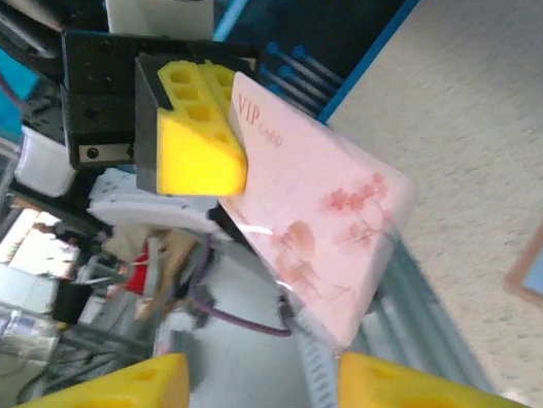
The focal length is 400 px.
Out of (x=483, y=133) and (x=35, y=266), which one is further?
(x=35, y=266)

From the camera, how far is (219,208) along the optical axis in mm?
417

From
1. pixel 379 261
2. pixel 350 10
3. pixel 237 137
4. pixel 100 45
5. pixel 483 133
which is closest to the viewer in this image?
pixel 379 261

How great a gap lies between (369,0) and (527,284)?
0.531 meters

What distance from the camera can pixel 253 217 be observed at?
0.144 metres

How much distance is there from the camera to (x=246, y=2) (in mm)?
626

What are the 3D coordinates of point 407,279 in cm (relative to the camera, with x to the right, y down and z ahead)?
(12.3, 6.9, 36.6)

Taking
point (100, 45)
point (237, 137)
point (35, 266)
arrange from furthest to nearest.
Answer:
point (35, 266) → point (100, 45) → point (237, 137)

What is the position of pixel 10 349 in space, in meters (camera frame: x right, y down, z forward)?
(-1.970, 1.100, 2.900)

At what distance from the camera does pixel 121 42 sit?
0.174 meters

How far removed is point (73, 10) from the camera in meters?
0.222

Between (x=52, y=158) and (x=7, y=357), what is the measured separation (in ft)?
10.876

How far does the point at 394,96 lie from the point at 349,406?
1.651 feet

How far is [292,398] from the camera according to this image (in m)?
0.424

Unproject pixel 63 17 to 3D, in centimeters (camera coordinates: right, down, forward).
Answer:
(-11.4, -10.3, 22.0)

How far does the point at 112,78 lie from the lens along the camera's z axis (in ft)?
0.589

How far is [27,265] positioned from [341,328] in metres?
4.517

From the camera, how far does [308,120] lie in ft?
0.378

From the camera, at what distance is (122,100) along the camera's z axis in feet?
0.613

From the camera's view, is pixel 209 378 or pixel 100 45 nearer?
pixel 100 45

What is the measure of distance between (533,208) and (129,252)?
2.992 ft

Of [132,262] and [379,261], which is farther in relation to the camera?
[132,262]

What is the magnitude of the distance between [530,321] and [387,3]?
55.7 centimetres
